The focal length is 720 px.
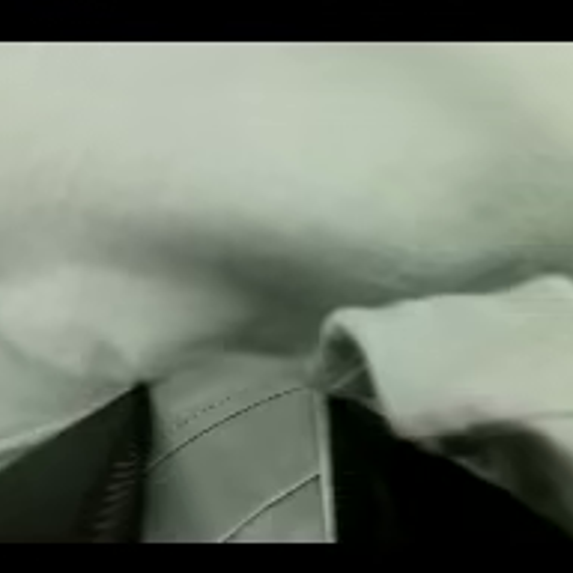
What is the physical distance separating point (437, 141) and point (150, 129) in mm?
70

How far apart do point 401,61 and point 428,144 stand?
0.02 meters

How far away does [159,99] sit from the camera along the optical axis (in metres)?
0.17

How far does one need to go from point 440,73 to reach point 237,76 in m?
0.05

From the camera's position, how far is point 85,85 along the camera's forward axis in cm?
17.4

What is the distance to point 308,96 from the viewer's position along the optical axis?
6.95 inches

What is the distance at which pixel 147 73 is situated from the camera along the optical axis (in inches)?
6.88

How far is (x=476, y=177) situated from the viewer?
0.18m

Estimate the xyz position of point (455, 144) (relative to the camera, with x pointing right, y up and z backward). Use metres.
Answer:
(0.041, 0.035, -0.179)

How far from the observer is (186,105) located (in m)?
0.17

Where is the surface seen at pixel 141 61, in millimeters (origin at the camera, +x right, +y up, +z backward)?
(-35, 55, -175)

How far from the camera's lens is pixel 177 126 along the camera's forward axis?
173mm

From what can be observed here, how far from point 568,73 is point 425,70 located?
0.113 ft

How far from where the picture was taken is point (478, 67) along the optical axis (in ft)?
0.59

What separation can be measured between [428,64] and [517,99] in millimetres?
24

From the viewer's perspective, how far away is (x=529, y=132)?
180mm

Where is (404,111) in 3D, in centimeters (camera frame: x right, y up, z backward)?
(2.9, 4.3, -17.8)

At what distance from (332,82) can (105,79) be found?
2.18 inches
